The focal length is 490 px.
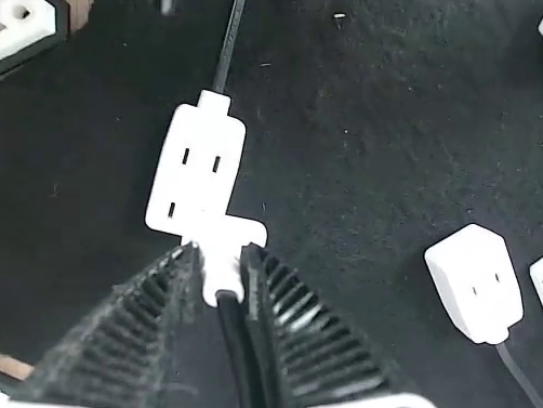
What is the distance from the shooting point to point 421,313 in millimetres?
240

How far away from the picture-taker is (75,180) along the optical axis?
190 mm

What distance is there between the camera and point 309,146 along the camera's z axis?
208 mm

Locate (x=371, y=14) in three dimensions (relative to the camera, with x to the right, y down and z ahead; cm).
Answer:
(4.0, -7.7, 20.1)

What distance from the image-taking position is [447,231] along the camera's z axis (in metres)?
0.233

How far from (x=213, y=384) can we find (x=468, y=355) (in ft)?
0.420

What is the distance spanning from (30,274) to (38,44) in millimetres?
89

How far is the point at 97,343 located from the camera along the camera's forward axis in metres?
0.092

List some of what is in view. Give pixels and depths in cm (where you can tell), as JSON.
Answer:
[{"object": "black desk", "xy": [395, 137], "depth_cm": 21.6}, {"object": "white two-prong plug", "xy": [233, 233]}]

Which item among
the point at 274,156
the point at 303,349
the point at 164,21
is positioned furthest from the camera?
the point at 274,156

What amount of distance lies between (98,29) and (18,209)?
0.076 m

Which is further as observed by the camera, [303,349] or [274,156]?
[274,156]

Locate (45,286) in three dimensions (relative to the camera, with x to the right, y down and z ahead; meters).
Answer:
(-0.092, 0.033, 0.197)

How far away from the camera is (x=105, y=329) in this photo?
95 millimetres

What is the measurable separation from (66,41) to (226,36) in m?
0.060

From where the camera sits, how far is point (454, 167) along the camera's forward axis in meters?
0.226

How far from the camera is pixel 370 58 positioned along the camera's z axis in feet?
0.674

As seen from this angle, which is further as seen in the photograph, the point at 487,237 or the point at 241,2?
the point at 487,237
